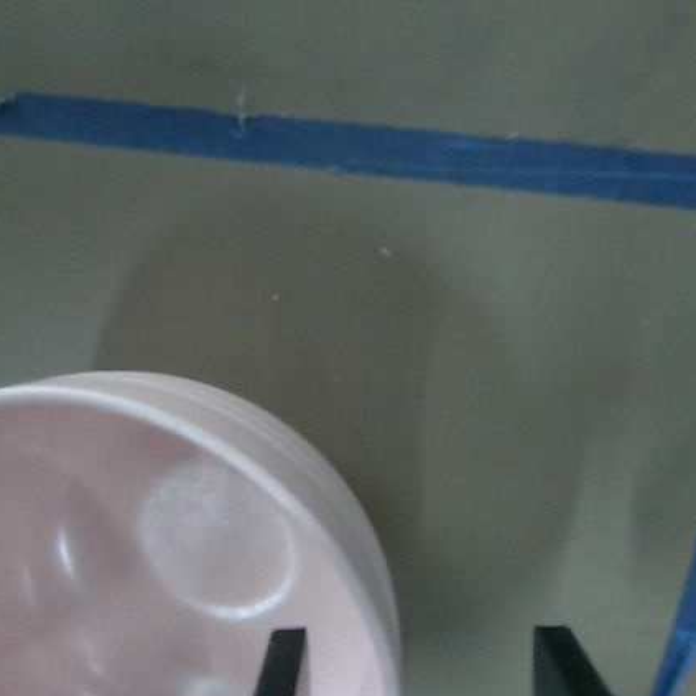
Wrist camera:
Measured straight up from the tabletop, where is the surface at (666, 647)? about 0.0 centimeters
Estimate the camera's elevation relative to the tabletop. about 16.4 centimeters
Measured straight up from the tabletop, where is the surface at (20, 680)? about 3.3 centimeters
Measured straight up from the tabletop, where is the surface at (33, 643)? about 2.6 centimeters
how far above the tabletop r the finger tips about 3.4 centimeters
